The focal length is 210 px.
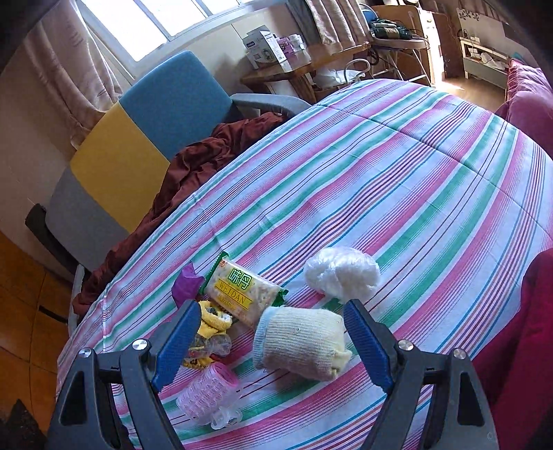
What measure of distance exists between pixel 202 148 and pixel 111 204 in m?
0.577

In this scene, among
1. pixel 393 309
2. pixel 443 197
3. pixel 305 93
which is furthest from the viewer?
pixel 305 93

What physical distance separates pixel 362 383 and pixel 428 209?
18.2 centimetres

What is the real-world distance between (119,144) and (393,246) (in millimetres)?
976

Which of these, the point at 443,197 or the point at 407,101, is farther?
the point at 407,101

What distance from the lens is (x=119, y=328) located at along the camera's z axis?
304mm

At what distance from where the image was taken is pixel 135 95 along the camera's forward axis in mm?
586

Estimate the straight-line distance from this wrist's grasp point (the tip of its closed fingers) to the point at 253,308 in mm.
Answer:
76

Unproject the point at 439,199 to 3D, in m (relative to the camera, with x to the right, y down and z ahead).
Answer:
(0.186, -0.046, 0.177)

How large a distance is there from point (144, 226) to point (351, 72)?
0.999 meters

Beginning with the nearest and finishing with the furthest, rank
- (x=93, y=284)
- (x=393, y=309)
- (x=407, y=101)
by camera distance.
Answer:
(x=393, y=309) < (x=407, y=101) < (x=93, y=284)

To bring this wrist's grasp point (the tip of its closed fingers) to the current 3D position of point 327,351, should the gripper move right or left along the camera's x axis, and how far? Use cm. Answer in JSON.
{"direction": "right", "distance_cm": 3.7}

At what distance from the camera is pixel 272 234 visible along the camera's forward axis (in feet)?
0.853

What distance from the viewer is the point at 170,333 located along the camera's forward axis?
0.256 feet

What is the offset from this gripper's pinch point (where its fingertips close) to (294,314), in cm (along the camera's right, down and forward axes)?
(1.6, 2.0, 2.7)

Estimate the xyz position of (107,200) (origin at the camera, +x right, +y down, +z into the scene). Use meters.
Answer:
(-0.734, -0.181, 0.729)

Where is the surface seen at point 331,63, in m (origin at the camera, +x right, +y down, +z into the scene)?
(0.260, -0.766, 0.650)

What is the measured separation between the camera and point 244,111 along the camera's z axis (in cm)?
78.8

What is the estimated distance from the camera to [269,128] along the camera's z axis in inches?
19.50

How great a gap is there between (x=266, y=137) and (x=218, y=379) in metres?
0.420

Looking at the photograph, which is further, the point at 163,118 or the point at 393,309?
the point at 163,118

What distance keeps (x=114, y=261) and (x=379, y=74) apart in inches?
72.39

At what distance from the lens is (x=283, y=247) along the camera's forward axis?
0.800ft

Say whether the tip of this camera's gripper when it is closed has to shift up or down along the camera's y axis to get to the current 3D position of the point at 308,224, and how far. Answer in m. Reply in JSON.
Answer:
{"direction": "up", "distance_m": 0.056}

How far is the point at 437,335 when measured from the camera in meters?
0.120

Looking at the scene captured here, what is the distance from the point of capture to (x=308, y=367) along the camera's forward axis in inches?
5.12

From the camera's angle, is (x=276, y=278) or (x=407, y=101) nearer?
(x=276, y=278)
